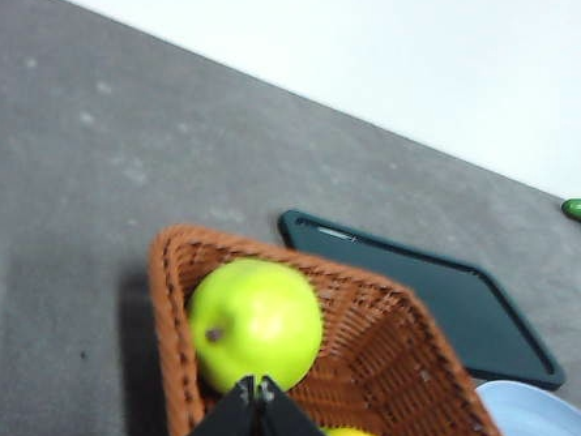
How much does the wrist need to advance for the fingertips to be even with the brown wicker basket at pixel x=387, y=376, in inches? Approximately 8.6 inches
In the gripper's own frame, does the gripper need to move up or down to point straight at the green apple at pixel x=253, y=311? Down
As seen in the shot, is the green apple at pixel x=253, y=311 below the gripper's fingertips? Nope
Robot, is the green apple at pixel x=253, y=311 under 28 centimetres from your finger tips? Yep
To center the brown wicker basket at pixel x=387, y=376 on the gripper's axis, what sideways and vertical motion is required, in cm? 8.4 centimetres right and 12.1 centimetres down
